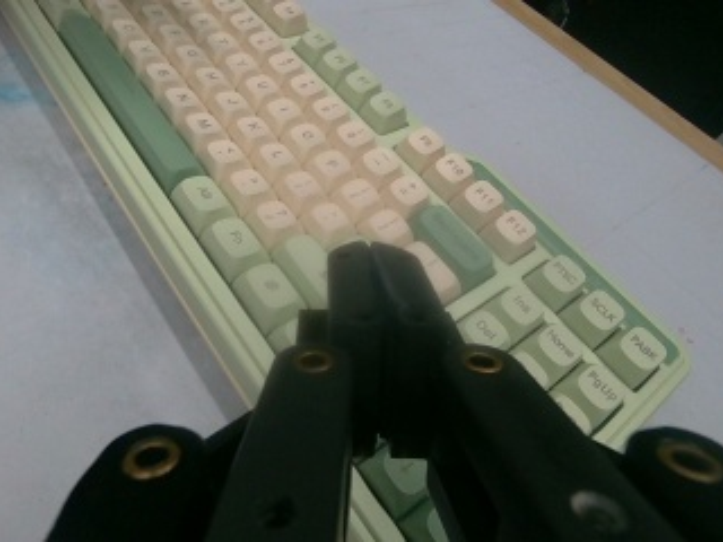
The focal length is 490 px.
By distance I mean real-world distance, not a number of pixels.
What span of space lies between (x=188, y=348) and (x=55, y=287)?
0.177 ft

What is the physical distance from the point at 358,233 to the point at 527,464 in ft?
0.473

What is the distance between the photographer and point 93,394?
15.4cm

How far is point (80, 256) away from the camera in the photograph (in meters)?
0.181

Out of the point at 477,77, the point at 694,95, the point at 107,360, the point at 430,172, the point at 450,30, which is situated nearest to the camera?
the point at 107,360

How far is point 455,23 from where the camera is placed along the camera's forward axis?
0.407 meters

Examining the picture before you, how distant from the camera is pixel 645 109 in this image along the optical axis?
0.443 metres

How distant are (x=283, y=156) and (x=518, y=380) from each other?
0.512 ft

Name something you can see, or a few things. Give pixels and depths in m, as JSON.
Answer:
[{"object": "keyboard", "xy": [281, 170], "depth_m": 0.199}]

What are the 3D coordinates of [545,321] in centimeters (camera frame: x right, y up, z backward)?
(7.0, -1.9, -19.2)

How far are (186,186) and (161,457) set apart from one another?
0.458ft

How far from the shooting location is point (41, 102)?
222 millimetres

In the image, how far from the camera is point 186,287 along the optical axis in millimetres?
170

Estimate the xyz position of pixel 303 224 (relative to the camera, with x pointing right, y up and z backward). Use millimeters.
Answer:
(-23, 18, -191)

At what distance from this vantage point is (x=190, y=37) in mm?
243

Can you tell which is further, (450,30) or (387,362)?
(450,30)

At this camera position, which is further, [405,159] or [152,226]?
[405,159]

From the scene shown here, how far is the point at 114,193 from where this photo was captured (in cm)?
19.8
